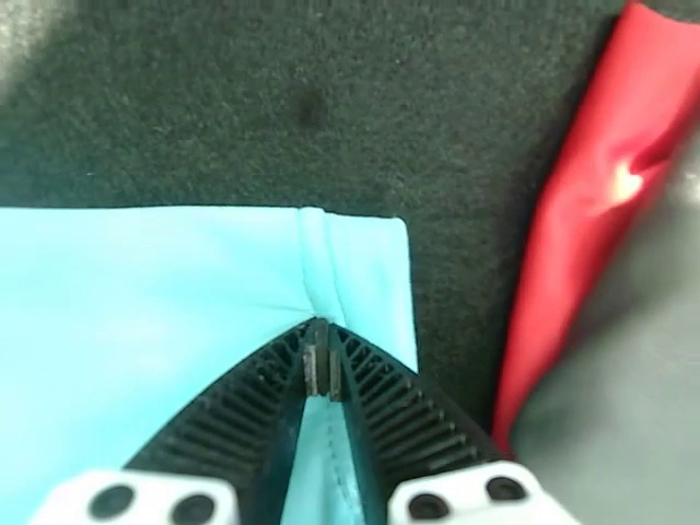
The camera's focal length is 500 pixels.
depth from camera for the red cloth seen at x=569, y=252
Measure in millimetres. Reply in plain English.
About 123 millimetres from the camera.
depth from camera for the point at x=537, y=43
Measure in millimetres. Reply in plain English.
About 124 millimetres from the camera.
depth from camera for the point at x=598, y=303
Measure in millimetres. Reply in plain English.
About 115 millimetres from the camera.
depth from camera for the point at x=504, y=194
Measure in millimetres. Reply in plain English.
About 133 millimetres from the camera.
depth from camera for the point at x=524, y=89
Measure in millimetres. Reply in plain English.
About 126 millimetres from the camera.
